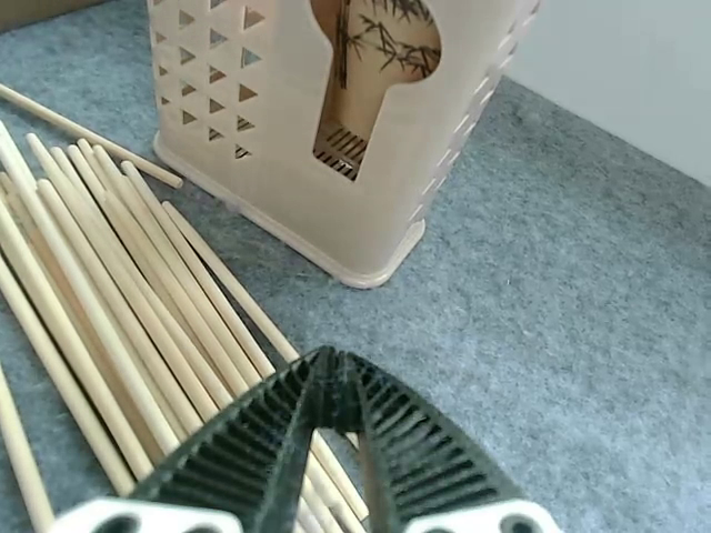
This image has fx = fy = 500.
If I'm looking through this camera, how far away is point (x=178, y=479)?
A: 159 mm
B: 40 mm
C: 80 mm
C: 80 mm
From this vantage point, how far off is point (x=304, y=111)?
A: 286 mm
B: 426 mm
C: 192 mm
D: 129 mm
C: 192 mm
farther from camera: point (x=478, y=203) or point (x=167, y=325)?
A: point (x=167, y=325)
B: point (x=478, y=203)
B: point (x=478, y=203)
How far is point (x=443, y=508) from where the picture was taken?
A: 38 mm
B: 76 mm
B: 76 mm
Between point (x=478, y=203) and point (x=443, y=508), what's the distance?
A: 430 mm
B: 251 mm
B: 251 mm
Would point (x=167, y=162) be more than 100 mm from the camera in this shot?
A: Yes
B: No
A: Yes
What's the distance to point (x=21, y=94) from the camera position?
A: 250 mm
B: 532 mm
A: 250 mm
